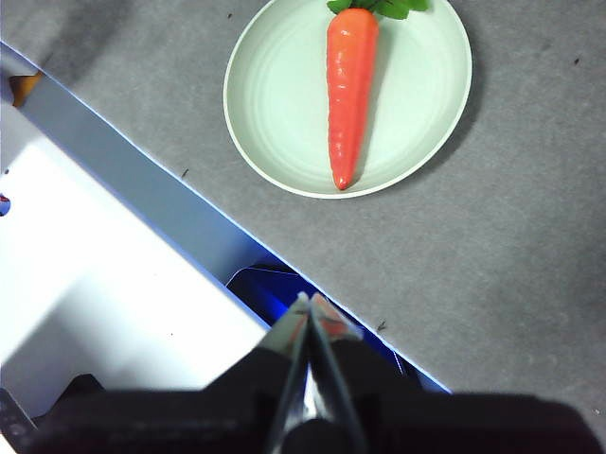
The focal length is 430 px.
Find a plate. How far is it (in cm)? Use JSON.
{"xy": [275, 87], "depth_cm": 38.0}
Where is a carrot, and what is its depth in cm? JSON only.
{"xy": [352, 35], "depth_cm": 32.6}
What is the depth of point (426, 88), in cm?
34.3
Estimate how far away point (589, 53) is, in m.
0.32
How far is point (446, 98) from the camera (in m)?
0.33
